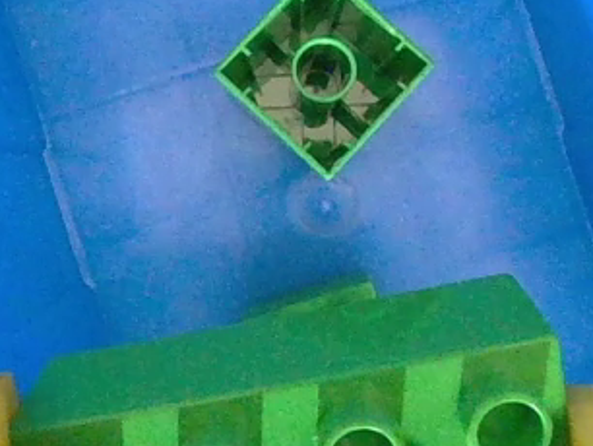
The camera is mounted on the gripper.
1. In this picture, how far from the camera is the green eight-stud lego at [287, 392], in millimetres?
Approximately 82 millimetres.
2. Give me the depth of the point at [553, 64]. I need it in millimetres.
Close to 185 millimetres.
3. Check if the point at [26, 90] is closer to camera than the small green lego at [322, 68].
no
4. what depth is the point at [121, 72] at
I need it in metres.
Somewhere near 0.189 metres.
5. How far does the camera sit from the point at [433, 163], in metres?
It's 0.192 metres away.
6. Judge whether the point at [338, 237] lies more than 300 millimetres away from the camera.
no
